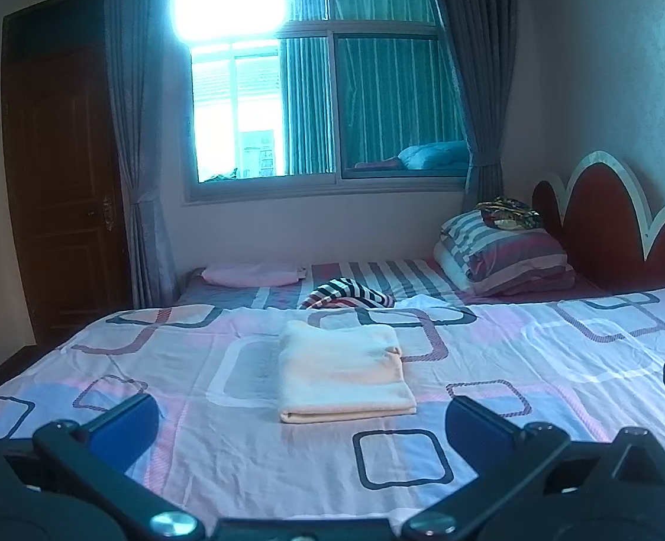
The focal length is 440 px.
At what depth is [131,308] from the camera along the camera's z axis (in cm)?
236.2

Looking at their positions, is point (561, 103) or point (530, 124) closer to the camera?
point (561, 103)

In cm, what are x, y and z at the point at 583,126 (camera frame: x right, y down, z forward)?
(129.4, -75.0, 191.9)

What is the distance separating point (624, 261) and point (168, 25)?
2555 mm

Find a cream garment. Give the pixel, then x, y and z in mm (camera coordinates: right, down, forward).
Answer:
[342, 374], at (16, 151, 629)

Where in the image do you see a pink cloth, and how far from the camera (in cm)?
(251, 275), 215.6 cm

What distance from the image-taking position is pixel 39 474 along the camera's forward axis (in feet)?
0.25

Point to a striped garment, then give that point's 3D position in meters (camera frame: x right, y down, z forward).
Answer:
[351,295], at (0.062, 0.079, 1.419)

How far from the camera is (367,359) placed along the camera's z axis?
26.20 inches

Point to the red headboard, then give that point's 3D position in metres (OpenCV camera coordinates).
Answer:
(612, 229), at (1.231, -0.192, 1.652)

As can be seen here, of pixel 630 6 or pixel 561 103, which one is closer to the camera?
pixel 630 6

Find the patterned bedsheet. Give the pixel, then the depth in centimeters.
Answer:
[562,400], 56.0 centimeters

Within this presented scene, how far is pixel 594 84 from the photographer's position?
174.1cm

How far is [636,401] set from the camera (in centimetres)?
54.0

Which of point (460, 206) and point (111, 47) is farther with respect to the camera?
point (460, 206)

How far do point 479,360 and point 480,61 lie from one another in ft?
6.77

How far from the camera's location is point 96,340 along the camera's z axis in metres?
0.77

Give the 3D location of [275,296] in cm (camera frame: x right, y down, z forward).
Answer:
(-25.1, 11.7, 195.0)

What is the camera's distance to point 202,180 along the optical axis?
245.0 centimetres

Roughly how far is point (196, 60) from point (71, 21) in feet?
2.81

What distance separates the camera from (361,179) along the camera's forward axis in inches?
94.90

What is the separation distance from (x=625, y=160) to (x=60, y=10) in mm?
3165
